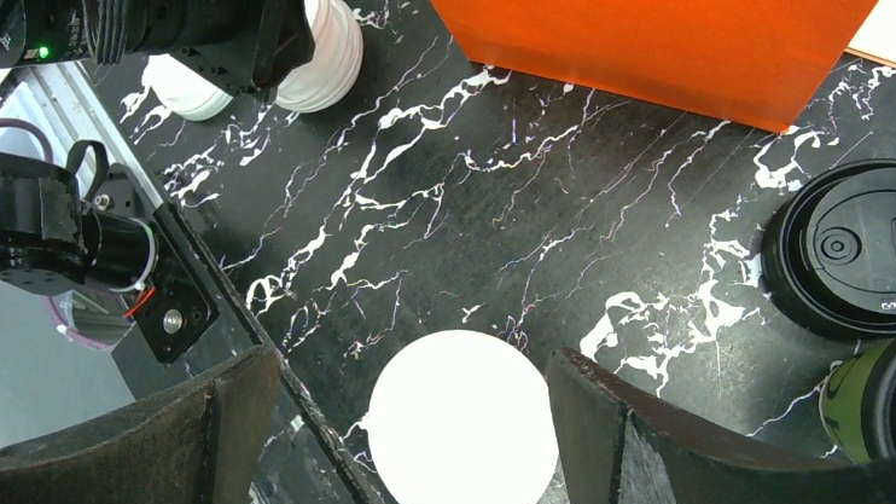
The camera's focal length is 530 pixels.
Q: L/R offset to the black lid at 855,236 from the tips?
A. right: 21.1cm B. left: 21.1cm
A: A
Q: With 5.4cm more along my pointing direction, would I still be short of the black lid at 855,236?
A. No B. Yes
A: B
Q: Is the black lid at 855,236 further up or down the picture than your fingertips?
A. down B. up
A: B
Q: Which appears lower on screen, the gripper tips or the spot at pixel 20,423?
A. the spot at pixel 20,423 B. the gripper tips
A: A
